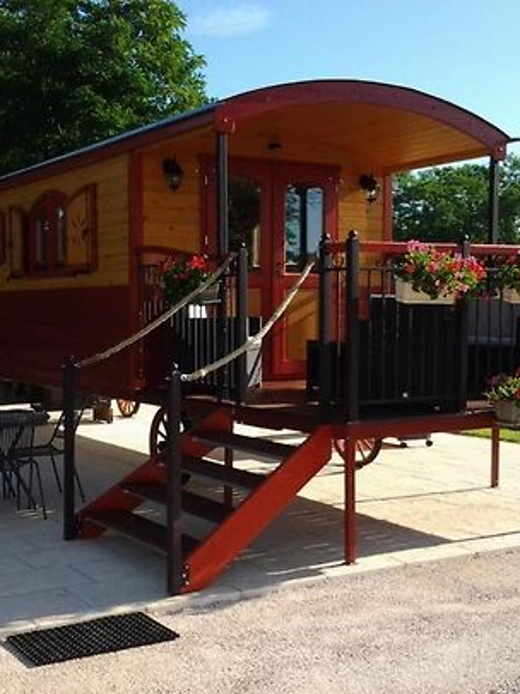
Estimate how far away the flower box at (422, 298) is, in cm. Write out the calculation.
Opposite edges: (394, 284), (455, 302)
True size ≈ 37.3 cm
Size in the image = √((455 - 394)² + (302 - 284)²) = 64 px
Focal length ≈ 960 px
Distance = focal length · true size / size in the image = 960 · 37.3 / 64 = 559.5 cm
